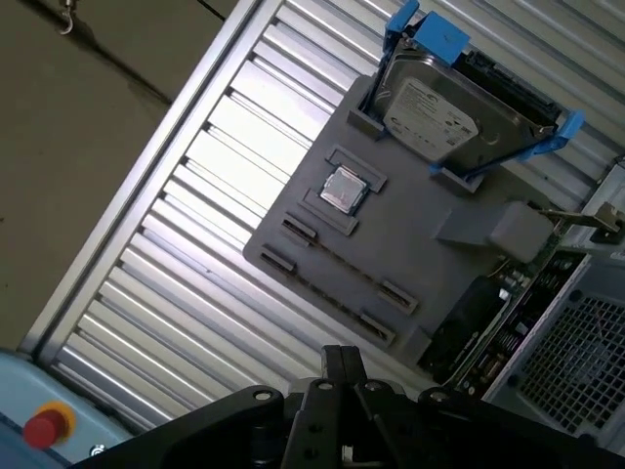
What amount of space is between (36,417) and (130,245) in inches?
6.46

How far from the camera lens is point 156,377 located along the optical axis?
1.241 ft

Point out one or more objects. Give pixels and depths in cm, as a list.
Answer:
- metal bracket [574,218]: 26.4 cm

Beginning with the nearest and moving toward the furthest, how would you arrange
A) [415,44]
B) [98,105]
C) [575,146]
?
[415,44] → [575,146] → [98,105]

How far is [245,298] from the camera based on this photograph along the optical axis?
14.71 inches

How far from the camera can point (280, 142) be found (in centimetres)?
36.7

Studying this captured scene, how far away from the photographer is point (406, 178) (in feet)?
1.18

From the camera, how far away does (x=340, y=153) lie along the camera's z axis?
35.1 centimetres

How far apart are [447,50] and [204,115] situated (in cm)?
24.1

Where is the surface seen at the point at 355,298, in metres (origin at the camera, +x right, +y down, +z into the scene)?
(0.040, 0.056, 0.364)

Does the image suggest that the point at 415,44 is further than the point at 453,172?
No

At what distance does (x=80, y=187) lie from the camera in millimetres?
1094

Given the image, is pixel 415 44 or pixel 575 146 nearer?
pixel 415 44

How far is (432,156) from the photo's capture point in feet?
1.11

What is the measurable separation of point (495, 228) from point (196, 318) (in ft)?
0.92

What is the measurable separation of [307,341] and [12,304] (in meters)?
1.15

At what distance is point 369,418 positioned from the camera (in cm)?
9.2

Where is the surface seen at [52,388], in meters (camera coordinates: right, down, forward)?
(-0.234, 0.134, 0.342)
